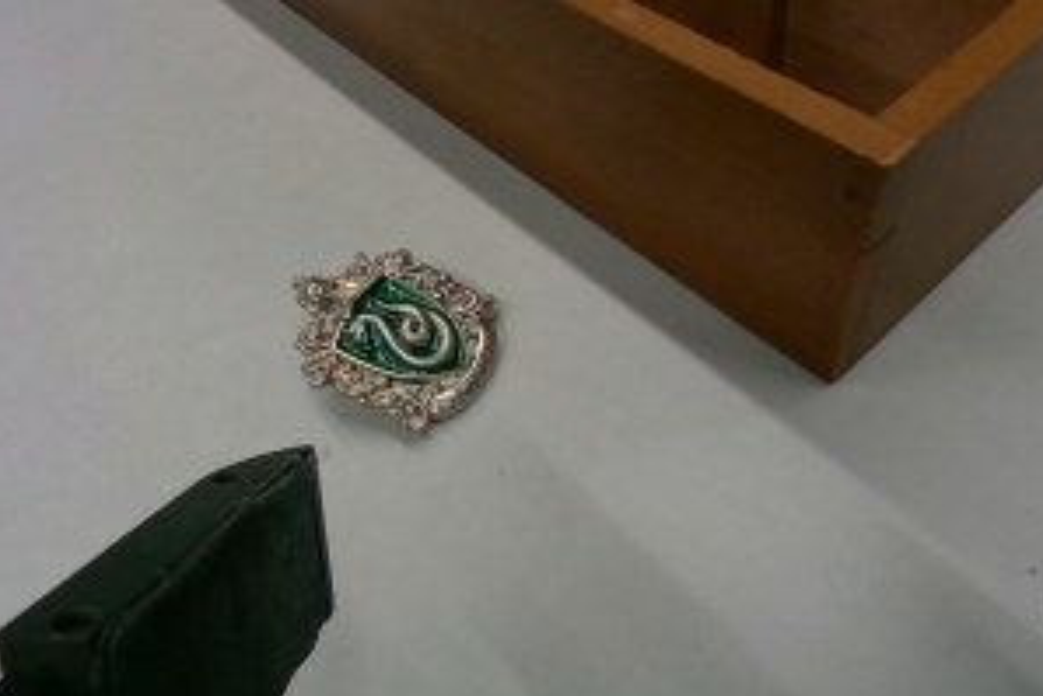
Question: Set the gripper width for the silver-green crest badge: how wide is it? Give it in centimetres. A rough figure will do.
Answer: approx. 4 centimeters

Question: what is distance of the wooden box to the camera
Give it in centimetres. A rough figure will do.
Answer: approx. 10 centimeters

